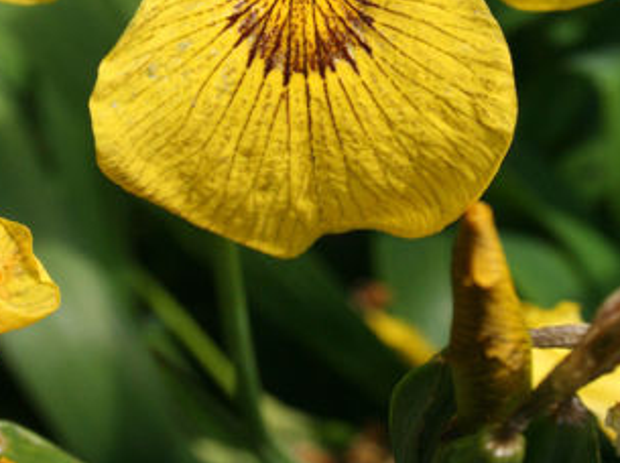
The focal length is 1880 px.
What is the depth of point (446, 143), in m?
0.196
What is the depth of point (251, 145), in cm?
19.7
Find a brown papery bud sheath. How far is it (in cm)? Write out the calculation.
Position in the image: (486, 325)
Edge pixels: (478, 204), (492, 421)
Size in the image = sqrt((492 - 478)**2 + (421 - 204)**2) = 217 px
True size ~ 2.1 cm
Depth = focal length * true size / size in the image = 1880 * 2.1 / 217 = 18.2 cm
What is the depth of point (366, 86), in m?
0.201
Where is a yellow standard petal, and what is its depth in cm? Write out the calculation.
Position in the image: (307, 78)
Edge pixels: (96, 86), (507, 65)
Size in the image = sqrt((507 - 96)**2 + (86 - 65)**2) = 412 px
True size ~ 4.4 cm
Depth = focal length * true size / size in the image = 1880 * 4.4 / 412 = 20.1 cm
